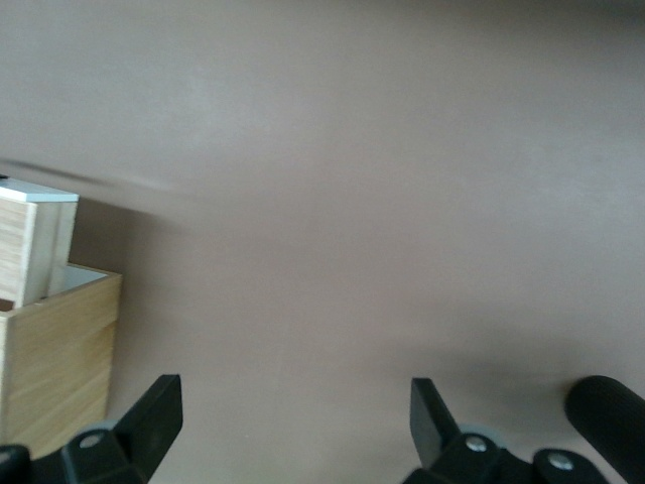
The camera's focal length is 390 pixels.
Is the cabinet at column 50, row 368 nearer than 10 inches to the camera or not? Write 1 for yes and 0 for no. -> 0
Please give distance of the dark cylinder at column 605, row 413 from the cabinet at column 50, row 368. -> 27.6 inches
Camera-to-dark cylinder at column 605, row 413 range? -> 19.7 inches
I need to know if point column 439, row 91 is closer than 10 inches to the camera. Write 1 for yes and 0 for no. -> 0
